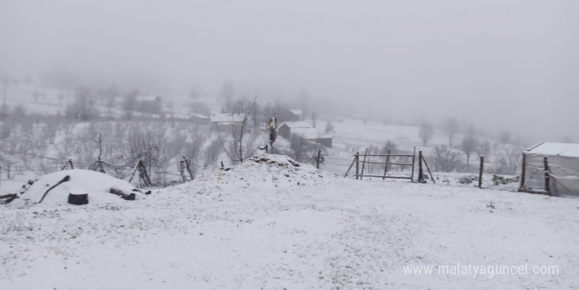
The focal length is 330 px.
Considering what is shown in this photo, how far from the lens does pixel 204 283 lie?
5.70 meters

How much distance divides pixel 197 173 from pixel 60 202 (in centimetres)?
3469

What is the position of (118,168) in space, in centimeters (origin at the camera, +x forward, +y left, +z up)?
(1973, 1033, -141)

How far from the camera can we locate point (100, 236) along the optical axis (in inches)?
276

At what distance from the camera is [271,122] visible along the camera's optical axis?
21.8 m

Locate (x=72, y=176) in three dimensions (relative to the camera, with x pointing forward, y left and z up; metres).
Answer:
(11.05, 7.35, -1.08)

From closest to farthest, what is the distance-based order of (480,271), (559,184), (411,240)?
(480,271) → (411,240) → (559,184)

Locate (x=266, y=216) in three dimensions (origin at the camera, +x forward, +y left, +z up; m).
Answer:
(9.75, 0.68, -2.13)

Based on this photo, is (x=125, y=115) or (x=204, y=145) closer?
(x=204, y=145)

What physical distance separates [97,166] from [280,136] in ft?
129

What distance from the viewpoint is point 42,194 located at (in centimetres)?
1052

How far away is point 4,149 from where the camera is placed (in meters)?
46.7

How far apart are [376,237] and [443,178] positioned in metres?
14.9

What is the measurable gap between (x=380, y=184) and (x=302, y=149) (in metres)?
33.2

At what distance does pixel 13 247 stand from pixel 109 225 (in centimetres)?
195

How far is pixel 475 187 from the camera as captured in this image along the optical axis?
57.4ft

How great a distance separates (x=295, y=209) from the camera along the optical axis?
10.8 metres

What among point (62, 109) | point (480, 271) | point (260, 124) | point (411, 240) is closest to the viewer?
point (480, 271)

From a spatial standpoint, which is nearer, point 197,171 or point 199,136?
point 197,171

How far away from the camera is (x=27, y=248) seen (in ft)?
19.9

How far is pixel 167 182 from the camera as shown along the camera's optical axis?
27938mm

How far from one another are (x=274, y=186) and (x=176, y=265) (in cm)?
910
